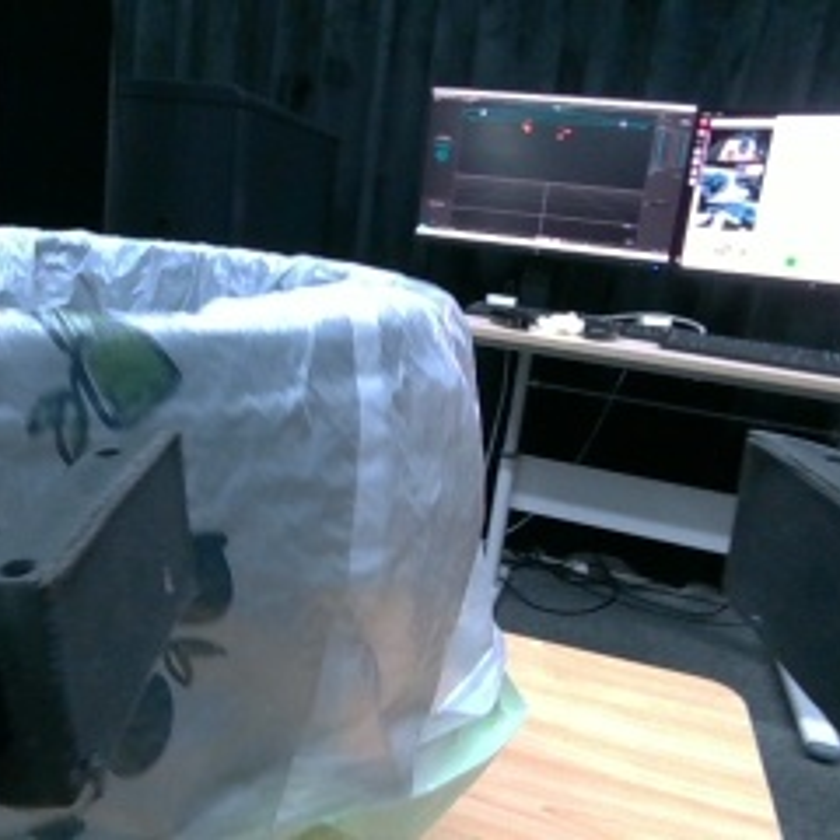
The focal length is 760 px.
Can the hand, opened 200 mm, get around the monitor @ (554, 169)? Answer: Nope.
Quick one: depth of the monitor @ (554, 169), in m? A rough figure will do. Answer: 1.75 m.
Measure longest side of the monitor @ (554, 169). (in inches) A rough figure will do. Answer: 24 in.
